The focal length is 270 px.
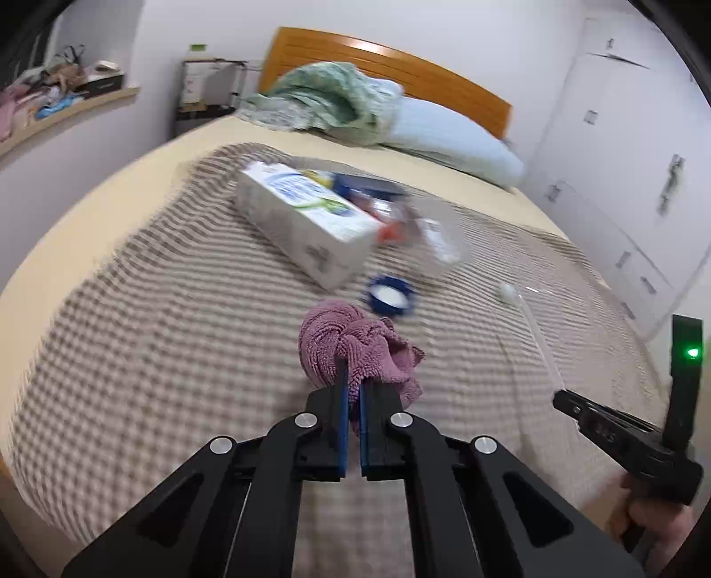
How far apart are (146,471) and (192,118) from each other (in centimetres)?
175.6

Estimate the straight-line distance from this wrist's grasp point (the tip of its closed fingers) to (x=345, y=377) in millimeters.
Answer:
25

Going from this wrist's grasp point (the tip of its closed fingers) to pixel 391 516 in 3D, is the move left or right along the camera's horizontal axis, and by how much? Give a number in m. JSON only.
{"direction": "right", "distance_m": 0.026}

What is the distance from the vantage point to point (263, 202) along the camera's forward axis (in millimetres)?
299

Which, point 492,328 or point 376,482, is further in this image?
point 492,328

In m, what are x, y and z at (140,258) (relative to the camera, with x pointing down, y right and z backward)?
(-0.046, -0.235, -0.233)

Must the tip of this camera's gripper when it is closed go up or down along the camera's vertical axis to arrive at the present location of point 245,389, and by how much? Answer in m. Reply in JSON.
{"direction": "down", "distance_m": 0.031}

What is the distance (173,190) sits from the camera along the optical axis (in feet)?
1.15

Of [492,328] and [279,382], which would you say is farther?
[492,328]

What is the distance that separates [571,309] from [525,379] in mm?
366

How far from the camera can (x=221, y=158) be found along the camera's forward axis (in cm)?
40.5

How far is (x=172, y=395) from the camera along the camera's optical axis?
15.7 cm

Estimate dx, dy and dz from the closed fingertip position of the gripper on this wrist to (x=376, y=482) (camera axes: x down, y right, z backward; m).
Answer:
(0.091, 0.017, -0.028)

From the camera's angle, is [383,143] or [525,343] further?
[383,143]

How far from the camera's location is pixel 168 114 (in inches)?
43.96

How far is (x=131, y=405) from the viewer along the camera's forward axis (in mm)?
137

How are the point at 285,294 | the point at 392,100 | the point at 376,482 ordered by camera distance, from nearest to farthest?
the point at 376,482, the point at 285,294, the point at 392,100

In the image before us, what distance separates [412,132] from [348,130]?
33.4 cm

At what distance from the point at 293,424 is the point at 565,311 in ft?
2.02

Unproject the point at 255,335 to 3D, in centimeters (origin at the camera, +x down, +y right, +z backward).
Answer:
(3.0, -8.2, -22.0)

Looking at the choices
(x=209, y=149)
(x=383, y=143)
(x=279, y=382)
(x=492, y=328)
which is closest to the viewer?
(x=279, y=382)

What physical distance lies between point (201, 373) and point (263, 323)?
7.2cm

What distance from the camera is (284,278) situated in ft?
0.92

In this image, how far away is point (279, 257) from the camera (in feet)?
1.00

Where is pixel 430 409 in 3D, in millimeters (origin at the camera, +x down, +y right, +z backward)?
(93, 66, -214)

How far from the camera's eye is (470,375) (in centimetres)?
25.6

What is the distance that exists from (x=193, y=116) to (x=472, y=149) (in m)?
1.54
